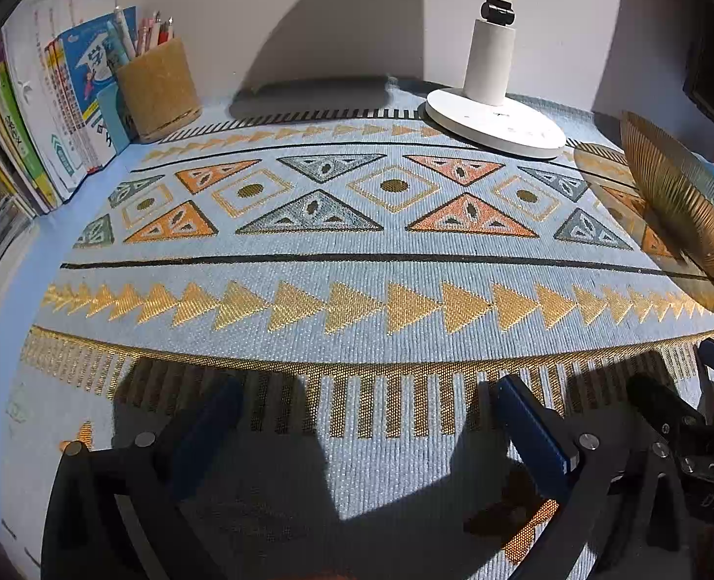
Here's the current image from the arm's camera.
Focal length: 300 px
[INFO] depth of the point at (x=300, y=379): 115 millimetres
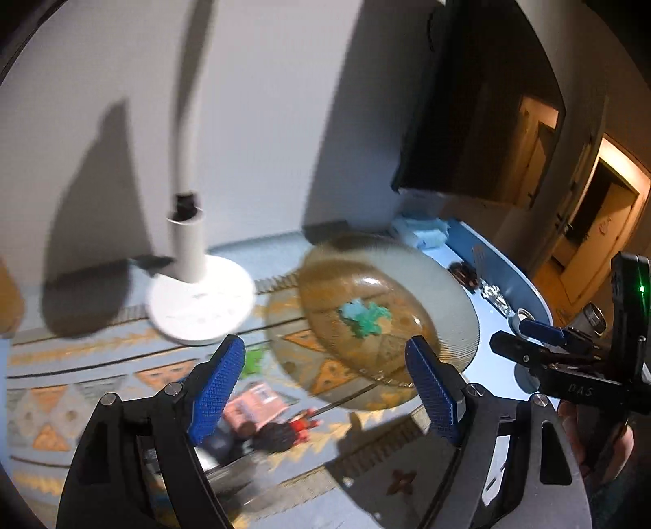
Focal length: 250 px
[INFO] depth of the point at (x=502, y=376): 327 millimetres
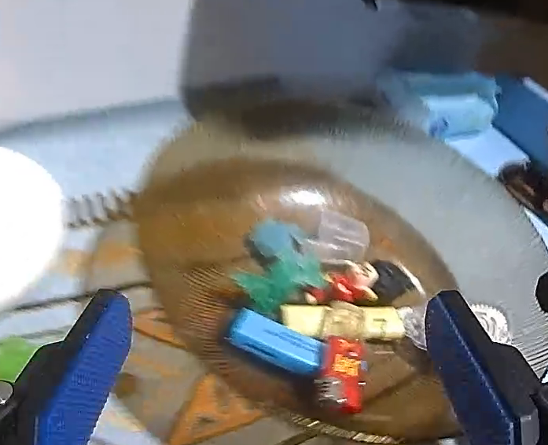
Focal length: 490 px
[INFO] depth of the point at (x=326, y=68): 482 millimetres
